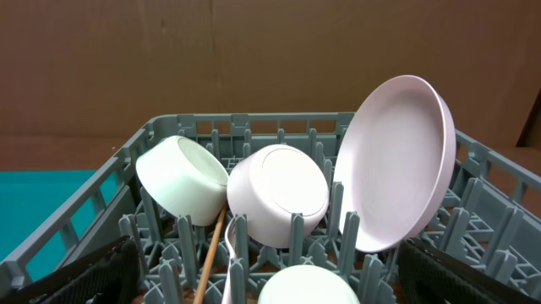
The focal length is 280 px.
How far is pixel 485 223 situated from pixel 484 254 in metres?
0.072

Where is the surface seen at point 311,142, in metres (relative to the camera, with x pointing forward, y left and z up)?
(0.473, -0.075, 0.015)

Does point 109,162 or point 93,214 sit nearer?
point 109,162

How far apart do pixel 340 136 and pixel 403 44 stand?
0.758 feet

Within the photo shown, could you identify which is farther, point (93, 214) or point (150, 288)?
point (93, 214)

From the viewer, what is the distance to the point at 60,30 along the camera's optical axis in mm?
559

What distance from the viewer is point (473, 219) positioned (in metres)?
0.350

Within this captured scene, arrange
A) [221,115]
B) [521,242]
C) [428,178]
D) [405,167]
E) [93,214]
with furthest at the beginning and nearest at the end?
1. [221,115]
2. [93,214]
3. [521,242]
4. [405,167]
5. [428,178]

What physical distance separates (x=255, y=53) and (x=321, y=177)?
342 mm

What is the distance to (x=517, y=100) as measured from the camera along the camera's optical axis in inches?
22.18

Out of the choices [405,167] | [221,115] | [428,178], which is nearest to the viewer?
[428,178]

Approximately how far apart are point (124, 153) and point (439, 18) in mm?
587

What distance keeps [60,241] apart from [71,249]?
12.1 centimetres

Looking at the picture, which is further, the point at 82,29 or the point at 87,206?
the point at 82,29

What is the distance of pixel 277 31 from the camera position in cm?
53.5

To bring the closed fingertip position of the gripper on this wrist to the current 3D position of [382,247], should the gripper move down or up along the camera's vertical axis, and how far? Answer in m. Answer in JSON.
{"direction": "down", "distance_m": 0.051}

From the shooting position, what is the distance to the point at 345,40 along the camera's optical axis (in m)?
0.534

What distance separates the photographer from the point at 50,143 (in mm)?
625

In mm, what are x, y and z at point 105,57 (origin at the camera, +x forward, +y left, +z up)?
(577, 345, 197)

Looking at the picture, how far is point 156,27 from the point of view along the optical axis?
0.544 metres

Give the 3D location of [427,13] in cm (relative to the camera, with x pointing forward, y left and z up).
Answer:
(50.6, -29.6, 25.7)

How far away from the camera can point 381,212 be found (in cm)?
28.4

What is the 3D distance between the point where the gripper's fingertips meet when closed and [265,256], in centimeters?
21.9

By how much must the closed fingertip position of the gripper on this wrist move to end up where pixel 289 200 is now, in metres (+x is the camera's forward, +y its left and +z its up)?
(0.179, -0.022, -0.015)

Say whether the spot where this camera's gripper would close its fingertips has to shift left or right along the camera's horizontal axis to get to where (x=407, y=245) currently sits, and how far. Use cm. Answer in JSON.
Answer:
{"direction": "right", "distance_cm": 4.6}

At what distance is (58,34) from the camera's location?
0.561m

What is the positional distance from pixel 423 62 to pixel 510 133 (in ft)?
0.864
